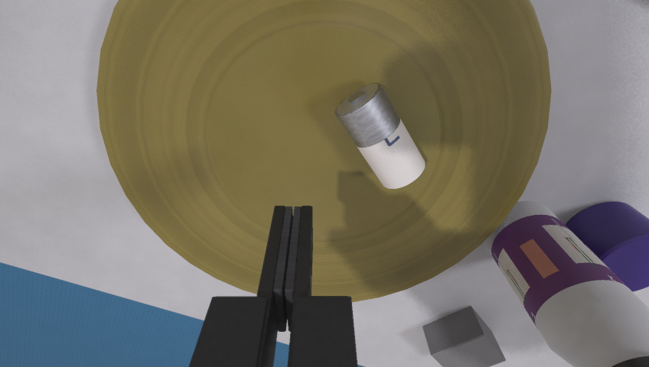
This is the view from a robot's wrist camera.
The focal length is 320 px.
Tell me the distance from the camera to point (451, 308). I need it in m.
0.267
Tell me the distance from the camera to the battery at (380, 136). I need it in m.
0.154
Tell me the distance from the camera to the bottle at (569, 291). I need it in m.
0.155
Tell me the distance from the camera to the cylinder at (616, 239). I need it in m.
0.189
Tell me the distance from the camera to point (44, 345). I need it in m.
1.869
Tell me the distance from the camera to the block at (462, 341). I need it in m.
0.249
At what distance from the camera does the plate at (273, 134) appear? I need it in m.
0.181
